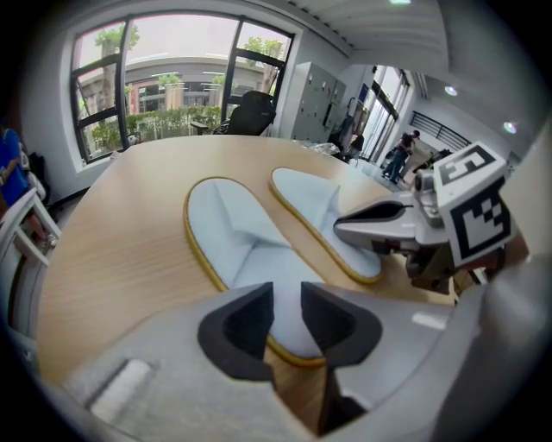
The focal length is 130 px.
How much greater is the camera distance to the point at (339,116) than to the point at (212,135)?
157.7 cm
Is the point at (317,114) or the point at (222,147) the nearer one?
the point at (222,147)
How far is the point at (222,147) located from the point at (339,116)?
282.1 cm
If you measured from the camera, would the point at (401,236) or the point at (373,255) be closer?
the point at (401,236)
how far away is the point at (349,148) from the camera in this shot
285.9 cm
